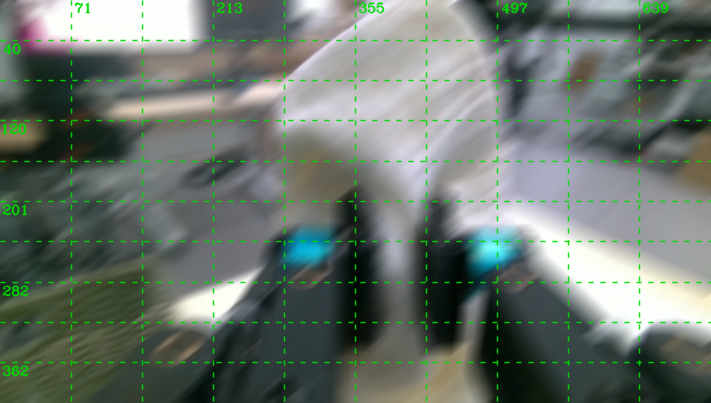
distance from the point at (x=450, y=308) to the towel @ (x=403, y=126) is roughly 4.8 cm
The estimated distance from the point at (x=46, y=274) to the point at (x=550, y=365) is 172.0 cm.
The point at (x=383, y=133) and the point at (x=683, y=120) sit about 387.0 cm from each other.
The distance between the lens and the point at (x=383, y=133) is 9.6 cm.
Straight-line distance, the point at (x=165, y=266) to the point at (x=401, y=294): 166.3 cm.
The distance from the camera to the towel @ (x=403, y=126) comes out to 9.8 cm.
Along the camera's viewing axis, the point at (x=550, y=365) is 5.0 cm out.
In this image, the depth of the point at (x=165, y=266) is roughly 152.2 cm.
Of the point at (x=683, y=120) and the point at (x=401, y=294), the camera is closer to the point at (x=401, y=294).
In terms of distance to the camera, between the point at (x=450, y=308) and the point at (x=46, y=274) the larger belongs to the point at (x=46, y=274).
